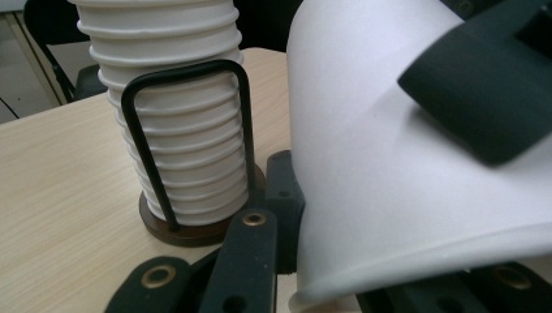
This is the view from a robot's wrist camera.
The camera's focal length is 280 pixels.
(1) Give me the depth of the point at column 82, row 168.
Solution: 0.291m
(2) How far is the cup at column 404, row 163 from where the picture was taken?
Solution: 0.065m
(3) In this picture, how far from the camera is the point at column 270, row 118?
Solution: 0.368m
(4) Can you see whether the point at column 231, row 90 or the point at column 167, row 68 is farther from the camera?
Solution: the point at column 231, row 90
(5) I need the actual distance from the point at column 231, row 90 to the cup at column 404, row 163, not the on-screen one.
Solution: 0.128m
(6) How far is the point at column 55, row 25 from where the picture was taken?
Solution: 0.924m
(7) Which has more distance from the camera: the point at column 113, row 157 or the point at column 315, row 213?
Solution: the point at column 113, row 157
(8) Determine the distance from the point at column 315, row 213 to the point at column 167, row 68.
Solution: 0.112m
